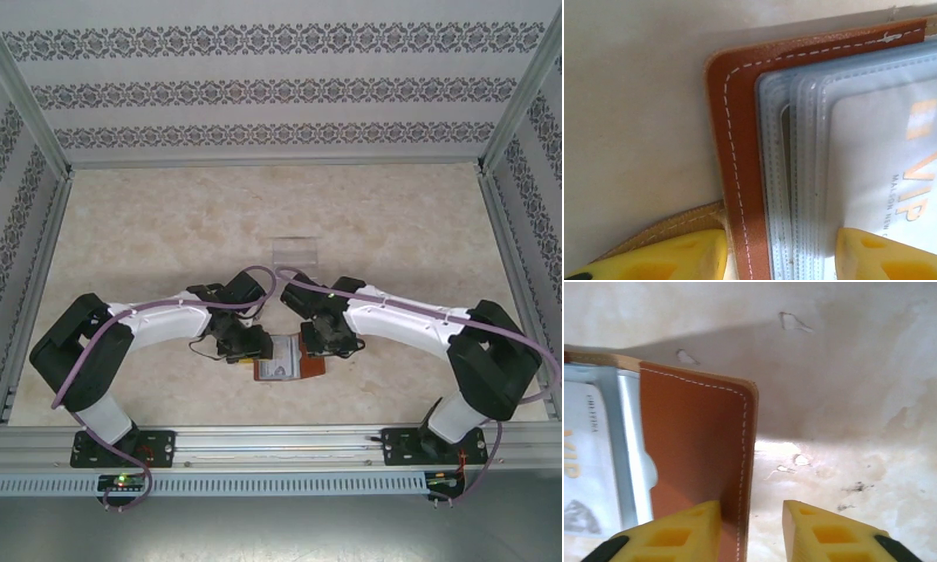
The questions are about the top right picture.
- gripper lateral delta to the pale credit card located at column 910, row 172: Right 3 cm.
